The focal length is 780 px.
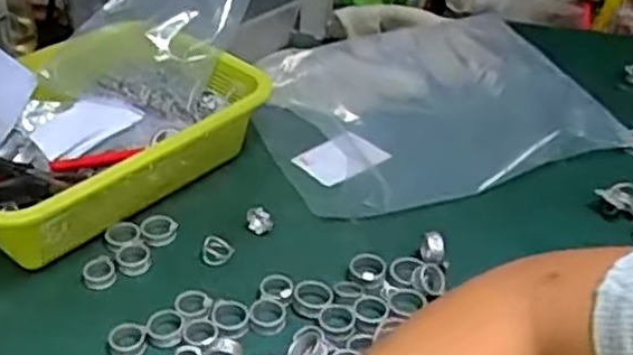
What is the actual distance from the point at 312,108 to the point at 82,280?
0.284 metres

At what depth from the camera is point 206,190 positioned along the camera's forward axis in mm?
633

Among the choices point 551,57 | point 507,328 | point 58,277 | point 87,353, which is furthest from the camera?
point 551,57

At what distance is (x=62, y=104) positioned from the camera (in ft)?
2.176

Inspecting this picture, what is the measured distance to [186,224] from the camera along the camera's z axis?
59.8cm

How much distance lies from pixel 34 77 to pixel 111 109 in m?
0.077

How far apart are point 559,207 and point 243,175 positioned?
0.258 meters

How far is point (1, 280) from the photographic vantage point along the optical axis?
21.48 inches

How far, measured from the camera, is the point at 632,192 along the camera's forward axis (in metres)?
0.635

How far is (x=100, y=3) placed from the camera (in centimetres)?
73.4

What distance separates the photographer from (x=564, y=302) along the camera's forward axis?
35.0 cm

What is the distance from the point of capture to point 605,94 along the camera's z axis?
77.0 centimetres

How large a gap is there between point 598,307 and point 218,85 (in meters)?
0.422

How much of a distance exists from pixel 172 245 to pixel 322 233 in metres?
0.115

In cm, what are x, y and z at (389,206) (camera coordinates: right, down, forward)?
(5.8, 2.3, 62.1)

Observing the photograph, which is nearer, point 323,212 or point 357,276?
point 357,276

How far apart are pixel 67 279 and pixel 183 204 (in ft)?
0.365

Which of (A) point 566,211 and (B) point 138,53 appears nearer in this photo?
(A) point 566,211

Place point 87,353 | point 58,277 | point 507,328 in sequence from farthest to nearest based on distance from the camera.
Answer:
point 58,277
point 87,353
point 507,328

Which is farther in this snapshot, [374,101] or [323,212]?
[374,101]

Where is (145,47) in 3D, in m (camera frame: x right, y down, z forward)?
(-0.157, -0.119, 0.712)

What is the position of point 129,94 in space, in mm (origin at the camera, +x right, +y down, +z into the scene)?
(-158, -70, 654)

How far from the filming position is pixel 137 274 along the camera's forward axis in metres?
0.562
